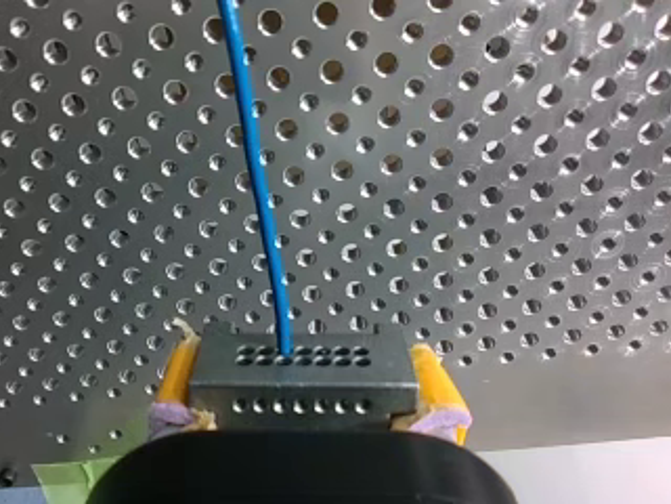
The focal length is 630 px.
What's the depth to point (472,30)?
23.3 centimeters

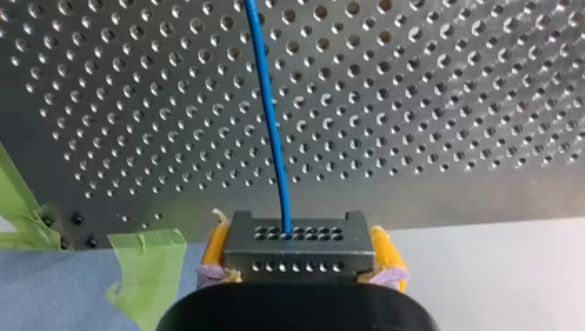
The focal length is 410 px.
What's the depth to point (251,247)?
11.2 centimeters

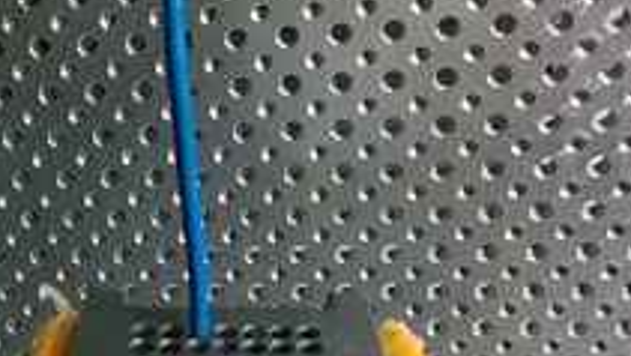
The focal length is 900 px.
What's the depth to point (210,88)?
36.2 centimeters

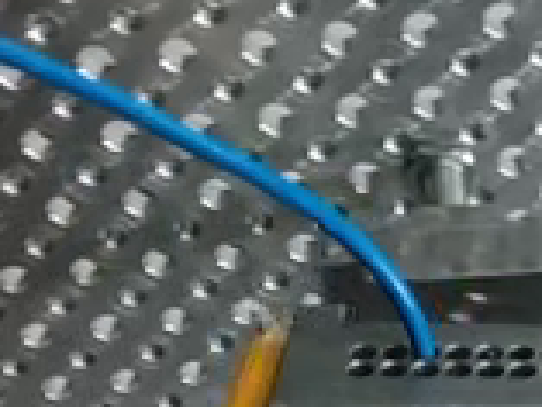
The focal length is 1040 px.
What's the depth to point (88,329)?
30.9 centimeters

